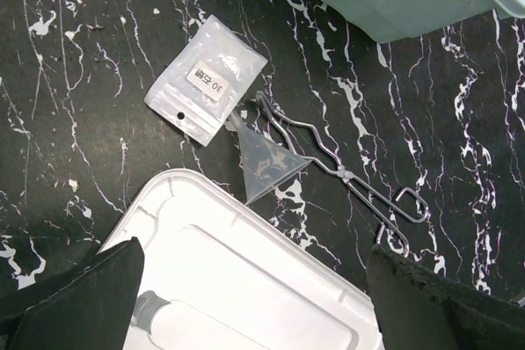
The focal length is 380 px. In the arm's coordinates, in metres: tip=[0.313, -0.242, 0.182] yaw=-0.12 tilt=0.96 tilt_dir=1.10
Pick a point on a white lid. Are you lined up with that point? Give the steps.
White lid: at (252, 339)
Going straight down, the gripper lands at: (162, 227)
Offset right in the picture ≈ 0.078 m
Offset up in the picture ≈ -0.098 m
Picture right, in the arm's axes = (cos(yaw), sin(yaw)) = (cos(-0.12), sin(-0.12)) = (0.993, -0.120)
Picture up, in the arm's axes = (-sin(yaw), cos(yaw)) = (0.120, 0.993)
Move = offset right × picture right + offset up × picture up = 0.078 × (0.993, -0.120) + (-0.098) × (0.120, 0.993) = (0.066, -0.107) m
Target = tip + move = (0.313, -0.242) + (0.066, -0.107) = (0.379, -0.349) m
Length of the move = √(0.066² + (-0.107)²) = 0.126 m
Lined up (within 0.02 m)? 0.126 ≥ 0.02, so no
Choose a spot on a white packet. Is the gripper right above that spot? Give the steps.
White packet: at (198, 90)
Going straight down, the gripper lands at: (162, 227)
Offset right in the picture ≈ 0.025 m
Offset up in the picture ≈ 0.107 m
Picture right, in the arm's axes = (cos(yaw), sin(yaw)) = (cos(-0.12), sin(-0.12)) = (0.993, -0.120)
Picture up, in the arm's axes = (-sin(yaw), cos(yaw)) = (0.120, 0.993)
Move = offset right × picture right + offset up × picture up = 0.025 × (0.993, -0.120) + 0.107 × (0.120, 0.993) = (0.038, 0.103) m
Target = tip + move = (0.313, -0.242) + (0.038, 0.103) = (0.351, -0.139) m
Length of the move = √(0.038² + 0.103²) = 0.110 m
Lined up (within 0.02 m)? 0.110 ≥ 0.02, so no
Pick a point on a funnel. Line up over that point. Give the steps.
Funnel: at (271, 164)
Going straight down, the gripper lands at: (162, 227)
Offset right in the picture ≈ 0.094 m
Offset up in the picture ≈ 0.053 m
Picture right, in the arm's axes = (cos(yaw), sin(yaw)) = (cos(-0.12), sin(-0.12)) = (0.993, -0.120)
Picture up, in the arm's axes = (-sin(yaw), cos(yaw)) = (0.120, 0.993)
Move = offset right × picture right + offset up × picture up = 0.094 × (0.993, -0.120) + 0.053 × (0.120, 0.993) = (0.100, 0.041) m
Target = tip + move = (0.313, -0.242) + (0.100, 0.041) = (0.413, -0.201) m
Length of the move = √(0.100² + 0.041²) = 0.108 m
Lined up before moving (within 0.02 m)? 0.108 ≥ 0.02, so no
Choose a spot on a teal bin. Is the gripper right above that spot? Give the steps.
Teal bin: at (395, 15)
Going straight down, the gripper lands at: (162, 227)
Offset right in the picture ≈ 0.185 m
Offset up in the picture ≈ 0.180 m
Picture right, in the arm's axes = (cos(yaw), sin(yaw)) = (cos(-0.12), sin(-0.12)) = (0.993, -0.120)
Picture up, in the arm's axes = (-sin(yaw), cos(yaw)) = (0.120, 0.993)
Move = offset right × picture right + offset up × picture up = 0.185 × (0.993, -0.120) + 0.180 × (0.120, 0.993) = (0.205, 0.157) m
Target = tip + move = (0.313, -0.242) + (0.205, 0.157) = (0.518, -0.085) m
Length of the move = √(0.205² + 0.157²) = 0.258 m
Lined up (within 0.02 m)? 0.258 ≥ 0.02, so no
